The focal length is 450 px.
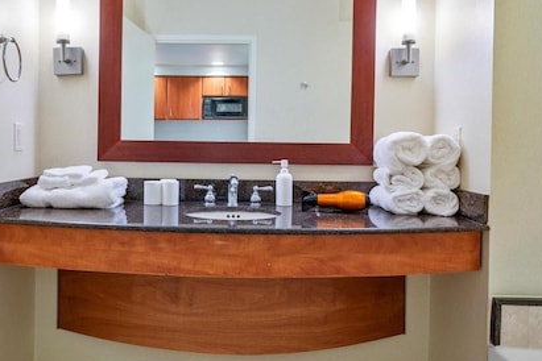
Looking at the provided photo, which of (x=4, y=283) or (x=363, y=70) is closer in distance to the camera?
(x=4, y=283)

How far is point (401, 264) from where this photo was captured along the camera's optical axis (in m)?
1.61

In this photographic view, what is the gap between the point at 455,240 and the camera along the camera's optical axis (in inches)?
65.8

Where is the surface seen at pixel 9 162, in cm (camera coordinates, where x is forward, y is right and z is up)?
(176, -106, 7)

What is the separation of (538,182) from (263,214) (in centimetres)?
99

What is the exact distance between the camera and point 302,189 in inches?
83.1

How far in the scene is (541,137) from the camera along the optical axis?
65.8 inches

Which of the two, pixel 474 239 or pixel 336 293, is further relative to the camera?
pixel 336 293

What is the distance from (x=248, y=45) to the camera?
2.06 m

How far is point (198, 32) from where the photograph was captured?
6.69ft

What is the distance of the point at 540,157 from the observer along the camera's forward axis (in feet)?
5.50

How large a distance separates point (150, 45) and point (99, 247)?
3.26 ft

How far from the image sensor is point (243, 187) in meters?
2.09

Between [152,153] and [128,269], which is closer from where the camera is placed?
[128,269]

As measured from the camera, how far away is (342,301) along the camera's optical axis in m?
2.12

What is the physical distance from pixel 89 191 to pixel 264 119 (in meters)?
0.84

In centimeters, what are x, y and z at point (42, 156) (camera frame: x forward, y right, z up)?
(203, -107, 11)

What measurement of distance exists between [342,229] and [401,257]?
23 centimetres

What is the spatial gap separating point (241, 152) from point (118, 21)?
0.84 m

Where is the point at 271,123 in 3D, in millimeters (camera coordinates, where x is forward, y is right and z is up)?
(2098, -4, 268)

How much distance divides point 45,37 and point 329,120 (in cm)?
137
